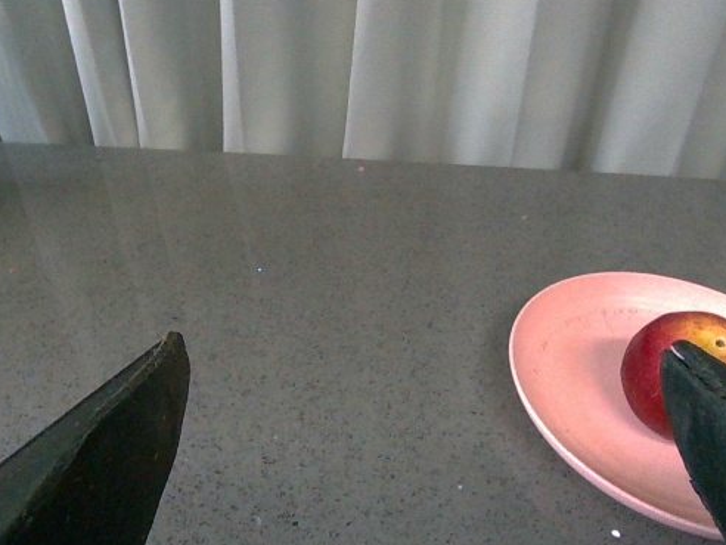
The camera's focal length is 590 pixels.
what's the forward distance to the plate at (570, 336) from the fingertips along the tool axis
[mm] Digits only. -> 275
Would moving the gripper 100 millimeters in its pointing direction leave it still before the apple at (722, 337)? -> Yes.
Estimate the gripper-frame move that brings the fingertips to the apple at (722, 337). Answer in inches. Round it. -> 8 right, 6 down, 8 forward
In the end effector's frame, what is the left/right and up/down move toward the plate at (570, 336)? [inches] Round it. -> 6 right, 9 down
